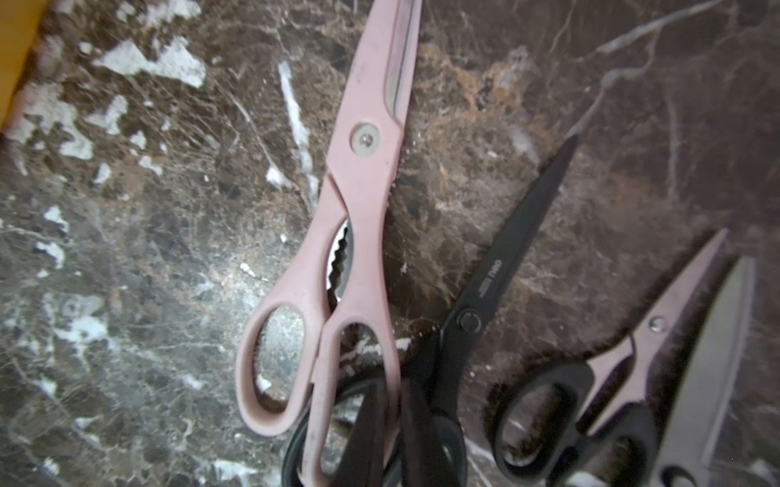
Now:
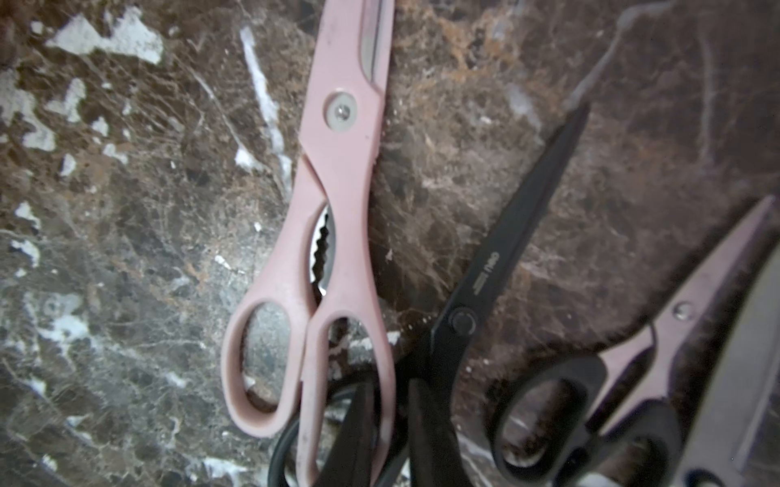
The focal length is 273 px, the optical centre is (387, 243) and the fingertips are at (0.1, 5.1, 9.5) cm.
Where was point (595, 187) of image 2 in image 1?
[584, 215]
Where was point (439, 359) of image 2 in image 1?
[446, 358]
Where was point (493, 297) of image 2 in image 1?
[495, 301]
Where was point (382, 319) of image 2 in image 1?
[392, 325]
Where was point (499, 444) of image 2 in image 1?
[499, 444]
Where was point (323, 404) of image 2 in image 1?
[332, 403]
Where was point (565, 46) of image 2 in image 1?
[559, 97]
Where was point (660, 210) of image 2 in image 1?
[637, 237]
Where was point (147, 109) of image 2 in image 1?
[186, 127]
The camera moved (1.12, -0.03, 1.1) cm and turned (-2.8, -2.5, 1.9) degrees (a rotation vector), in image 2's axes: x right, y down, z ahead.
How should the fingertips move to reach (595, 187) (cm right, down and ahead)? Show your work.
Same point in image 1: (584, 215)
Lens distortion: small
Corrected for the turn = (584, 215) rotated by (2.8, 2.5, -1.9) degrees = (603, 193)
Parallax in x = 603 - 595 = 8 px, too small to triangulate
Estimated depth ≈ 8.9 cm
Right of the camera = (x - centre x) * depth / focal length = (595 - 387) * 8.9 / 273 = 6.8 cm
Down from the camera = (y - centre y) * depth / focal length = (187 - 243) * 8.9 / 273 = -1.8 cm
Offset = (right, down, depth) - fingertips = (6.8, -1.8, 8.9) - (0.1, 5.1, 9.5) = (6.7, -6.9, -0.6) cm
Would closing now pinch that exact spot? no
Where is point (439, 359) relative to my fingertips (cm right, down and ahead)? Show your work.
Same point in image 1: (446, 358)
Lens distortion: small
Corrected for the turn = (446, 358) rotated by (2.8, 2.5, -1.9) degrees = (461, 342)
Parallax in x = 461 - 439 = 22 px
Pixels from centre = 461 - 387 = 74 px
Depth = (focal length * move right - pixels from centre * move ahead) / parallax = (273 * 1.12 - 74 * 1.1) / 22 = (305.76 - 81.4) / 22 = 224.36 / 22 = 10.2 cm
Right of the camera ≈ 2.0 cm
Down from the camera ≈ 4.0 cm
Offset = (right, down, depth) - fingertips = (2.0, 4.0, 10.2) - (0.1, 5.1, 9.5) = (1.9, -1.1, 0.7) cm
Would closing now pinch that exact spot? maybe
